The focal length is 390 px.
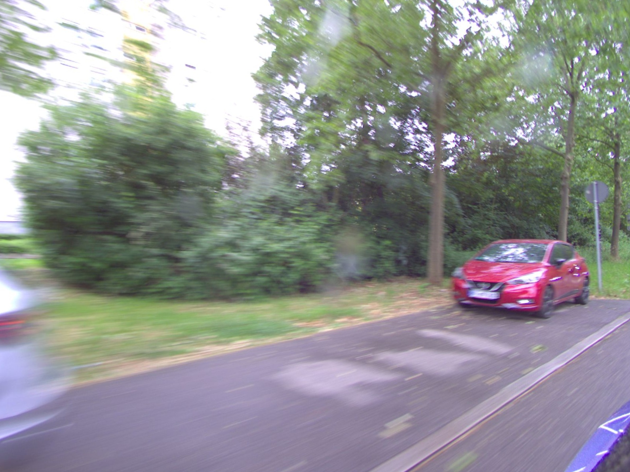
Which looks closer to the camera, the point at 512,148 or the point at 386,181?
the point at 386,181

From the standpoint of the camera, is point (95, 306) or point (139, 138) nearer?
point (95, 306)

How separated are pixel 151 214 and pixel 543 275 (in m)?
8.30

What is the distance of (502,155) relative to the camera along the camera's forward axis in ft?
83.6

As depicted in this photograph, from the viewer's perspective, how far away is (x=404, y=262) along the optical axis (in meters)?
15.9

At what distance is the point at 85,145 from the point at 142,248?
3135mm

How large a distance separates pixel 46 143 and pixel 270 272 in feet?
24.1

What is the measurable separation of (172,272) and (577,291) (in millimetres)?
8970

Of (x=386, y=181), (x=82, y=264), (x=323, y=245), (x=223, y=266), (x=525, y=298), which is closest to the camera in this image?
(x=525, y=298)

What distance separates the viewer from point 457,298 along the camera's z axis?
8.34 m

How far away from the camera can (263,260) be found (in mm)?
9910

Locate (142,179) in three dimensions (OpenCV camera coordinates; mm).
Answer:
(-4433, -1393, 9871)

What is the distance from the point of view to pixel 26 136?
35.4 feet

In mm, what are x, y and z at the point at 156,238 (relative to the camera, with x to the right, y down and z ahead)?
(-4001, 69, 9741)

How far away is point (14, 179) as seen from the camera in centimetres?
898

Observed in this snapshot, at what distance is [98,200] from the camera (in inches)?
378

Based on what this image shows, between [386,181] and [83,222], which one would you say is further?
[386,181]

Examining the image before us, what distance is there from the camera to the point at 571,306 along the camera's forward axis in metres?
8.71

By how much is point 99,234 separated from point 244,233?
3.71m

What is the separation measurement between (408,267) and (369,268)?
10.7ft

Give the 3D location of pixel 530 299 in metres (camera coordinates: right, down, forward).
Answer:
(3.90, 1.10, 7.33)

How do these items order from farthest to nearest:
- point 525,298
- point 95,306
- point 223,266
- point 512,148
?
point 512,148 > point 223,266 > point 95,306 > point 525,298

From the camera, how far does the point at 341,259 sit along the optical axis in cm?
1221
